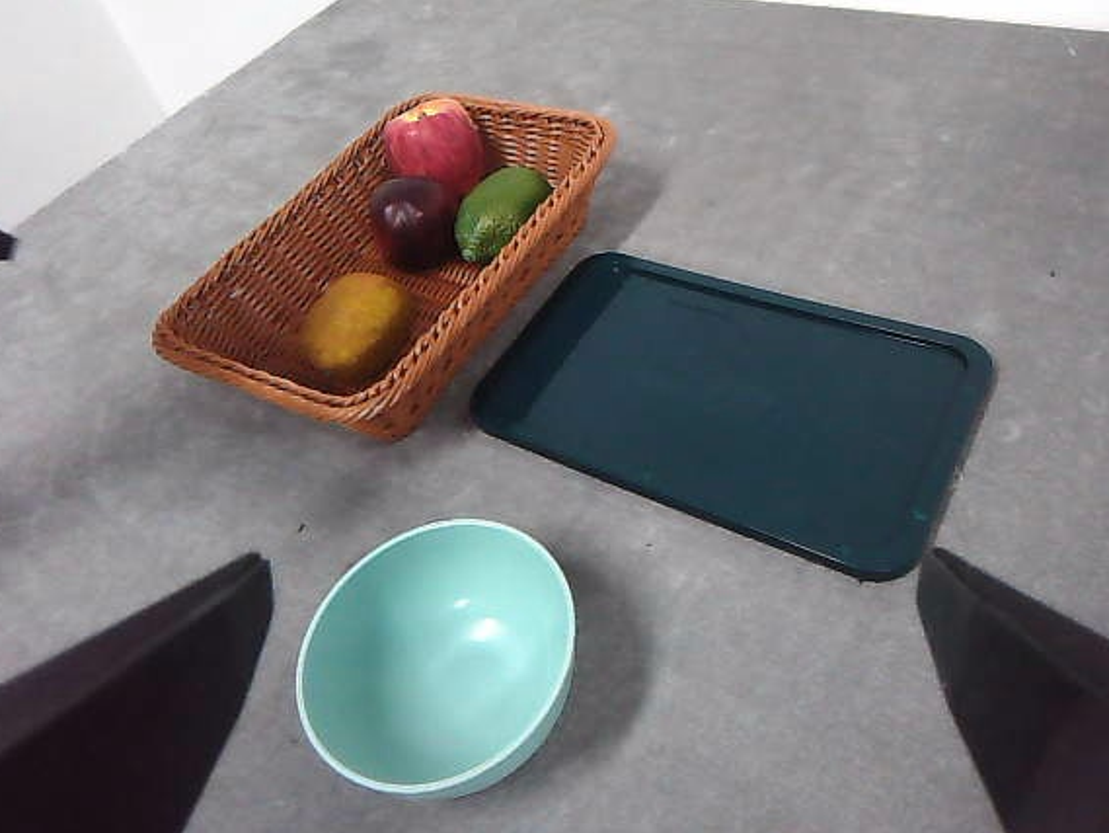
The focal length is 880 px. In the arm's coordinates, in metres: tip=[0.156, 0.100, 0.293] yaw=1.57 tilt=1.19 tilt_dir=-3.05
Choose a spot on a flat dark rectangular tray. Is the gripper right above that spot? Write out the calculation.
Flat dark rectangular tray: at (735, 410)
Going straight down, the gripper lands: below the image
Error right in the image ≈ 0.024 m
Error up in the image ≈ 0.270 m
Image right, in the arm's axes = (cos(yaw), sin(yaw)) = (cos(1.57), sin(1.57)) = (0.001, 1.000)
Image up, in the arm's axes = (-sin(yaw), cos(yaw)) = (-1.000, 0.001)
Move = error right × image right + error up × image up = 0.024 × (0.001, 1.000) + 0.270 × (-1.000, 0.001) = (-0.270, 0.024) m
New position = tip + move = (0.156, 0.100) + (-0.270, 0.024) = (-0.114, 0.124) m
Distance to move = √((-0.270)² + 0.024²) = 0.271 m
Lined up (within 0.02 m)? 0.271 ≥ 0.02, so no
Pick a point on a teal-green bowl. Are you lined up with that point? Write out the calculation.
Teal-green bowl: at (437, 658)
Going straight down, the gripper lands: below the image
Error right in the image ≈ -0.132 m
Error up in the image ≈ 0.139 m
Image right, in the arm's axes = (cos(yaw), sin(yaw)) = (cos(1.57), sin(1.57)) = (0.001, 1.000)
Image up, in the arm's axes = (-sin(yaw), cos(yaw)) = (-1.000, 0.001)
Move = error right × image right + error up × image up = -0.132 × (0.001, 1.000) + 0.139 × (-1.000, 0.001) = (-0.139, -0.132) m
New position = tip + move = (0.156, 0.100) + (-0.139, -0.132) = (0.017, -0.032) m
Distance to move = √((-0.139)² + (-0.132)²) = 0.192 m
Lined up (within 0.02 m)? 0.192 ≥ 0.02, so no
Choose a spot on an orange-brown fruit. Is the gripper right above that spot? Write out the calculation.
Orange-brown fruit: at (355, 328)
Going straight down, the gripper lands: below the image
Error right in the image ≈ -0.189 m
Error up in the image ≈ 0.325 m
Image right, in the arm's axes = (cos(yaw), sin(yaw)) = (cos(1.57), sin(1.57)) = (0.001, 1.000)
Image up, in the arm's axes = (-sin(yaw), cos(yaw)) = (-1.000, 0.001)
Move = error right × image right + error up × image up = -0.189 × (0.001, 1.000) + 0.325 × (-1.000, 0.001) = (-0.325, -0.189) m
New position = tip + move = (0.156, 0.100) + (-0.325, -0.189) = (-0.169, -0.089) m
Distance to move = √((-0.325)² + (-0.189)²) = 0.376 m
Lined up (within 0.02 m)? 0.376 ≥ 0.02, so no
